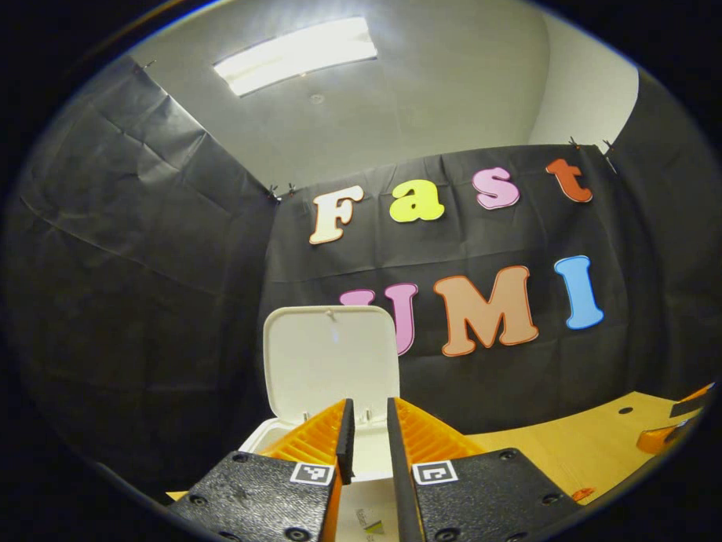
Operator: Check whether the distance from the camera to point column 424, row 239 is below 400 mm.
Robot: nope
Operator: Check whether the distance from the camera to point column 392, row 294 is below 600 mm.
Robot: nope
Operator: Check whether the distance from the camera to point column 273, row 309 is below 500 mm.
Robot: nope
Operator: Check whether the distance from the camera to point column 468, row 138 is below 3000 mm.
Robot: yep
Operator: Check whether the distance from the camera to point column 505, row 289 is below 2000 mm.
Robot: yep
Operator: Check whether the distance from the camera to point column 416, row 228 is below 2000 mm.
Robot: yep
